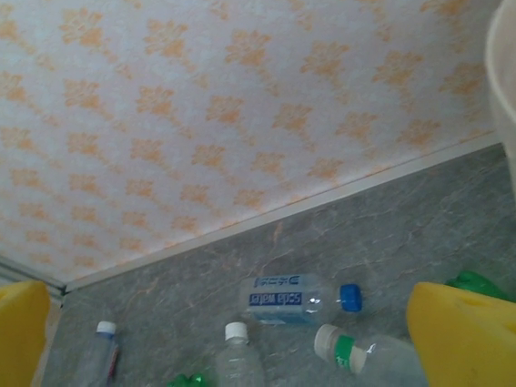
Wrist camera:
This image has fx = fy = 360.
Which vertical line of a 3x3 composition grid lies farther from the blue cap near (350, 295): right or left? left
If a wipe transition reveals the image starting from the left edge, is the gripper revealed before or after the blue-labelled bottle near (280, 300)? before
